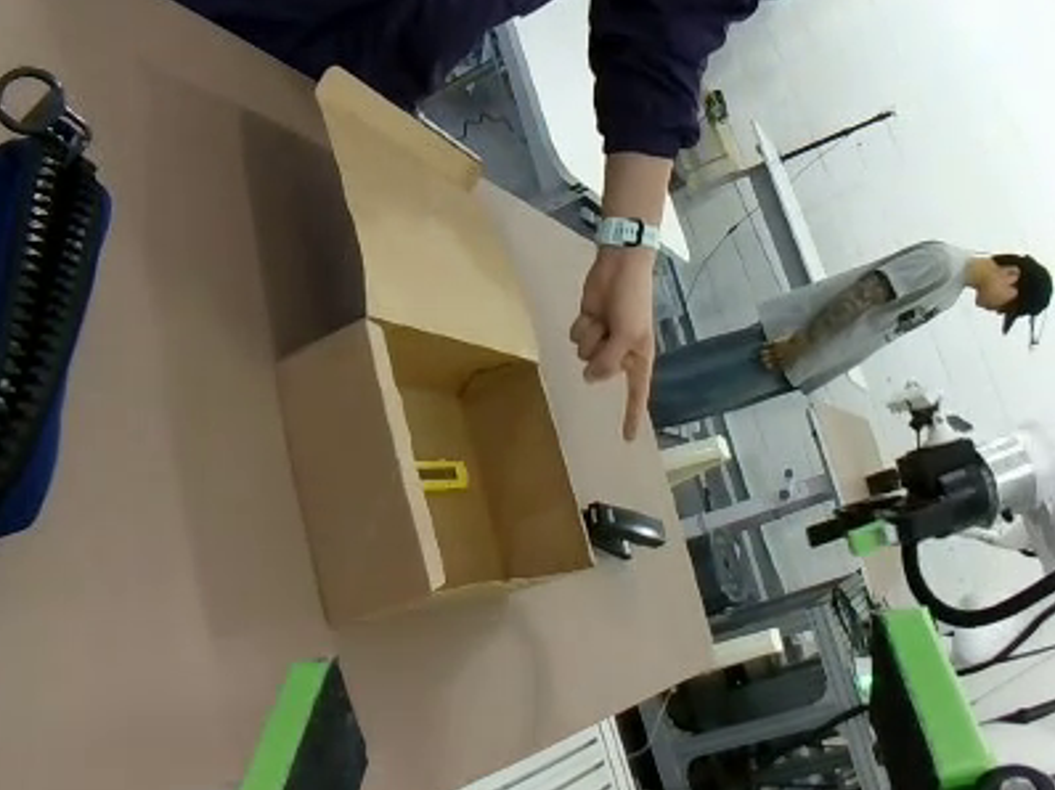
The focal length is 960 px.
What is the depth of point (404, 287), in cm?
65.8
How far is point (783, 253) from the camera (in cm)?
375.3
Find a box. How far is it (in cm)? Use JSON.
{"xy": [367, 406], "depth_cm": 59.8}
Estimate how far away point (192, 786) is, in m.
0.444
